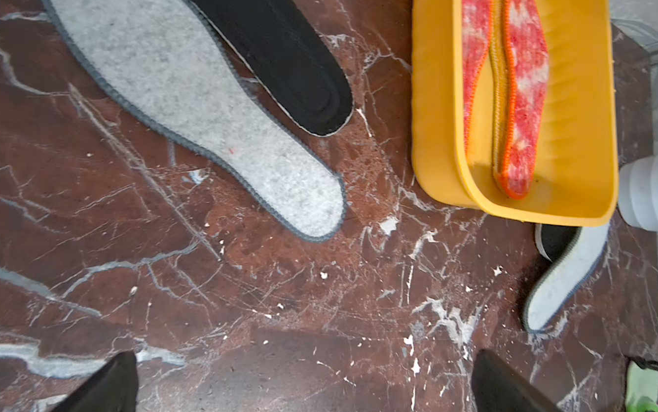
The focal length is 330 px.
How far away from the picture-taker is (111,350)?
199 mm

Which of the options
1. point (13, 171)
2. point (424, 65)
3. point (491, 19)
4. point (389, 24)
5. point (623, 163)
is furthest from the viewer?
point (623, 163)

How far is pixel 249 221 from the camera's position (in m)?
0.24

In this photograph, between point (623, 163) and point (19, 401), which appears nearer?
point (19, 401)

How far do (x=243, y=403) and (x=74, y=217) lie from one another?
0.529 ft

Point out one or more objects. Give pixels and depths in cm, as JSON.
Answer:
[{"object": "yellow-orange insole", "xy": [499, 56], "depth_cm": 37.5}]

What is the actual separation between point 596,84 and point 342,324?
38.1 cm

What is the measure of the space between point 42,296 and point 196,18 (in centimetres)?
19.0

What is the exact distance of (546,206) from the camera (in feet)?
1.28

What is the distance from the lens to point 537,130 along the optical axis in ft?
1.29

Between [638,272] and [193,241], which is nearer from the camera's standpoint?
[193,241]

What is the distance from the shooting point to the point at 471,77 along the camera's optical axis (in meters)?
0.34

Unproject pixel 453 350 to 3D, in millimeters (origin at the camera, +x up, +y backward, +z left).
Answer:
(-131, -345, -120)

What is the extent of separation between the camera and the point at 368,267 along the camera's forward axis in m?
0.30

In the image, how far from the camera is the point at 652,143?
2.006 feet

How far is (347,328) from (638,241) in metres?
0.55

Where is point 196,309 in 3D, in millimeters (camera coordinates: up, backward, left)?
(-65, -225, 91)

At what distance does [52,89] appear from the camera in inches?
7.28
